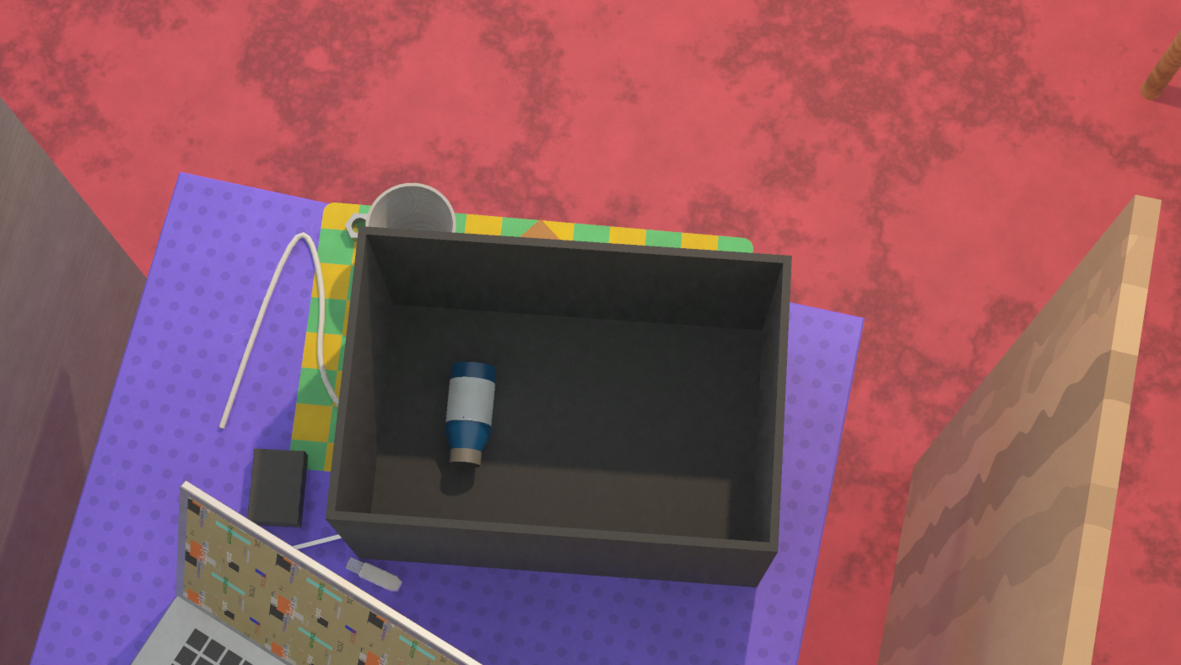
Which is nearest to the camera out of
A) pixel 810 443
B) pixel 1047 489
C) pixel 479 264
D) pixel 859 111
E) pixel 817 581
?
pixel 1047 489

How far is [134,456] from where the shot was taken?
5.841 ft

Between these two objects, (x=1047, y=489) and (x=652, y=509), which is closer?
(x=1047, y=489)

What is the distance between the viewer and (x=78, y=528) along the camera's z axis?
5.779 ft

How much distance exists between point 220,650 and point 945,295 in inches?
45.86

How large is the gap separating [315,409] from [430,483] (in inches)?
5.37

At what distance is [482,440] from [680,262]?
0.276 meters

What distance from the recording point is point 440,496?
1.764 metres

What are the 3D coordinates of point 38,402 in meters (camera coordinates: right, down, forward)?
(-0.624, 0.079, 2.074)

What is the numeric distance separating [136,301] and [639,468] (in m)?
0.868

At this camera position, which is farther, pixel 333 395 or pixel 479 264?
pixel 333 395

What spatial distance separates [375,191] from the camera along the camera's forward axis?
8.236 feet

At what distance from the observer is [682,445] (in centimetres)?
177.6

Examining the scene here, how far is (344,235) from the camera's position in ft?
6.034

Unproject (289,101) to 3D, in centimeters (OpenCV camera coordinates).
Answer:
(-41.7, -32.0, 254.7)

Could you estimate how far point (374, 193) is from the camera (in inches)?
98.81

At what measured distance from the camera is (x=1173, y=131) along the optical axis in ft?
8.289
